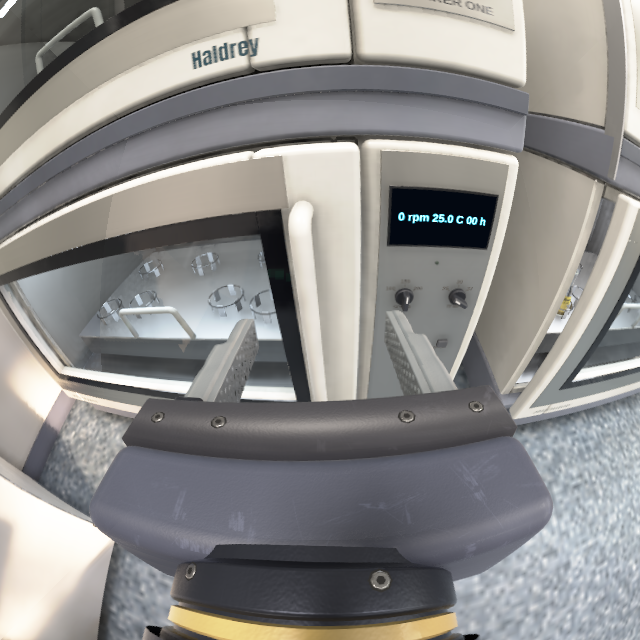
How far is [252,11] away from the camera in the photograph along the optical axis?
0.518 feet

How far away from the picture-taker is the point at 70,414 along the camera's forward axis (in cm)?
82.9

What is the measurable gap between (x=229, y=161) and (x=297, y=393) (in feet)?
1.292

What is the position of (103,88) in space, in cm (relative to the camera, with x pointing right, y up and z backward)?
(-28.3, 30.3, -19.5)

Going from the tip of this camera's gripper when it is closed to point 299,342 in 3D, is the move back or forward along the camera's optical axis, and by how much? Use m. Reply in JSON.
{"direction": "forward", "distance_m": 0.245}

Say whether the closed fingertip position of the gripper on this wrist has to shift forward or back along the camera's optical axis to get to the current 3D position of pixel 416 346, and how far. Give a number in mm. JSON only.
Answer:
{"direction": "back", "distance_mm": 44}

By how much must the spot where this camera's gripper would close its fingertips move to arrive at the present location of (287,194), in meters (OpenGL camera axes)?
(-0.034, 0.136, -0.105)

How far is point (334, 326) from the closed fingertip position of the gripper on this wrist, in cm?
22.5

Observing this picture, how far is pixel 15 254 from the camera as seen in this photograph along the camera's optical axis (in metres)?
0.310

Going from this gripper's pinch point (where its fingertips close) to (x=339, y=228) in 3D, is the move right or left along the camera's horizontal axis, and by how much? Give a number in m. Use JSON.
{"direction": "right", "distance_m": 0.021}

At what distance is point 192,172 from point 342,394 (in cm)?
42.4

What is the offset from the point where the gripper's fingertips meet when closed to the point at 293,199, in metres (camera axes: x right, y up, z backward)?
(-0.028, 0.131, -0.109)

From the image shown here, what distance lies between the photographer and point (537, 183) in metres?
0.426

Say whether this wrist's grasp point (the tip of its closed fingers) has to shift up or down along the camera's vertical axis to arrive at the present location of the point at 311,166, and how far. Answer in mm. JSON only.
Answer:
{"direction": "up", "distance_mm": 157}

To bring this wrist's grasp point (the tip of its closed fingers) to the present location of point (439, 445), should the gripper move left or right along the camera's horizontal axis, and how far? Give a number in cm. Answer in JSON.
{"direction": "right", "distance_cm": 2.8}

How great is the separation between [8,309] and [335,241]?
2.849 feet

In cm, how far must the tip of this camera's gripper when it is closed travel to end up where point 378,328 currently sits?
29.4

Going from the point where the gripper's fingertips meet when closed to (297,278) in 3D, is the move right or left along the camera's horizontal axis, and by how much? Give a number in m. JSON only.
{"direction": "left", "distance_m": 0.023}

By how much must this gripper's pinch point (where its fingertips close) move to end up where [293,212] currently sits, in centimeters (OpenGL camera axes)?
(-2.5, 10.8, -8.9)

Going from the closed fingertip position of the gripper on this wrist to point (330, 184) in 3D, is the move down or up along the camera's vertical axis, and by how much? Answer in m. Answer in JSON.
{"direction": "up", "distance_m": 0.142}
